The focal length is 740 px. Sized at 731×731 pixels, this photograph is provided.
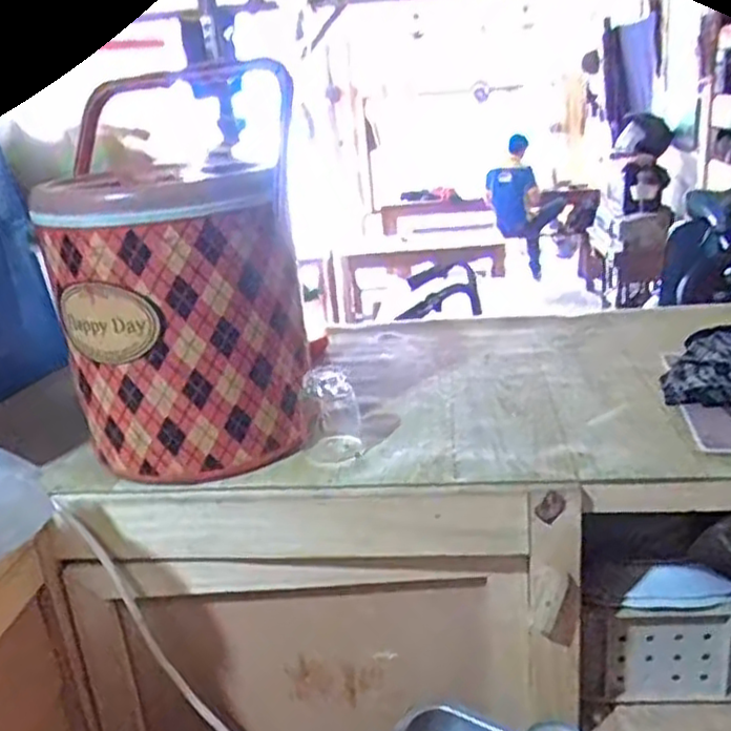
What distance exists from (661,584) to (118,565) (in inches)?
24.55

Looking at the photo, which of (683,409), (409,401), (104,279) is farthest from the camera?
(409,401)

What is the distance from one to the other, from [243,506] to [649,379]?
22.23 inches

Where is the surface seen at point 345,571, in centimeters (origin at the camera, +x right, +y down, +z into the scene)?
(-2.3, 23.0, 82.6)

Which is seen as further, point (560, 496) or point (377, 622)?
point (377, 622)

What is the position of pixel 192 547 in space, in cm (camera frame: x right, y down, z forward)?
(-19.2, 20.3, 82.3)

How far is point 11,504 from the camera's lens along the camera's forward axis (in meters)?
0.667

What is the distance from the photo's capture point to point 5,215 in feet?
3.622

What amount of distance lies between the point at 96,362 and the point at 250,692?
0.456 meters

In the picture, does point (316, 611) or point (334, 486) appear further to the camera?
point (316, 611)

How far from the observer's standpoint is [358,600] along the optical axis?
2.792 feet

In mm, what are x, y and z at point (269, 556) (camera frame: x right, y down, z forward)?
(-106, 210, 814)

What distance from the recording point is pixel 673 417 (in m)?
0.880

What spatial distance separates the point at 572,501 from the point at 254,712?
490 millimetres

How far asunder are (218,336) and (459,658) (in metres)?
0.467

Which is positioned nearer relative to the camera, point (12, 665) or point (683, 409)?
point (12, 665)

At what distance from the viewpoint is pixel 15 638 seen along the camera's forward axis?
0.788 m

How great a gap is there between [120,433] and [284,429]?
0.584 feet

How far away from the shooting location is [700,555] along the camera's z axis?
1.088 meters

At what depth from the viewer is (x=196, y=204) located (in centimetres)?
73.0

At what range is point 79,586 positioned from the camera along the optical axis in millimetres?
854

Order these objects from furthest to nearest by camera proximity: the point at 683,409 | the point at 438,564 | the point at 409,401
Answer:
1. the point at 409,401
2. the point at 683,409
3. the point at 438,564

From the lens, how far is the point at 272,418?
828 millimetres
